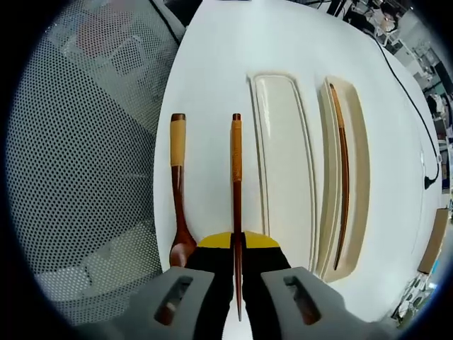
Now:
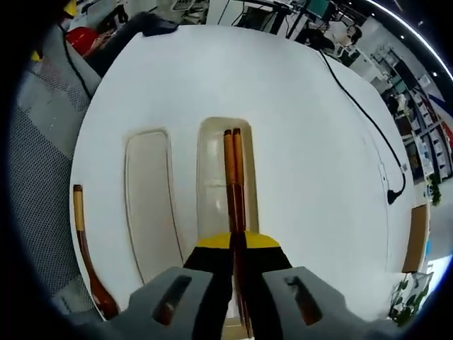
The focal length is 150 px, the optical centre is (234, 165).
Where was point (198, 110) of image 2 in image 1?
[310, 68]
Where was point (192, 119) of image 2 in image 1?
[308, 73]
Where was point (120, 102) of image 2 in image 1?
[228, 46]
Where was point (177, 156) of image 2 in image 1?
[304, 99]
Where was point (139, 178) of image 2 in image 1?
[272, 110]
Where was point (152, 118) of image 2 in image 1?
[272, 64]
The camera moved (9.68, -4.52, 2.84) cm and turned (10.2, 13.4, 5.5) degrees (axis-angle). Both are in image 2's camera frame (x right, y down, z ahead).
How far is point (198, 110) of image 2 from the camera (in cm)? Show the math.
In image 1: (310, 68)
Lens distortion: too large to triangulate
Estimated depth: about 17.1 cm
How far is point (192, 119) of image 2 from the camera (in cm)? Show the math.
In image 1: (308, 73)
Lens distortion: too large to triangulate
Estimated depth: about 16.5 cm
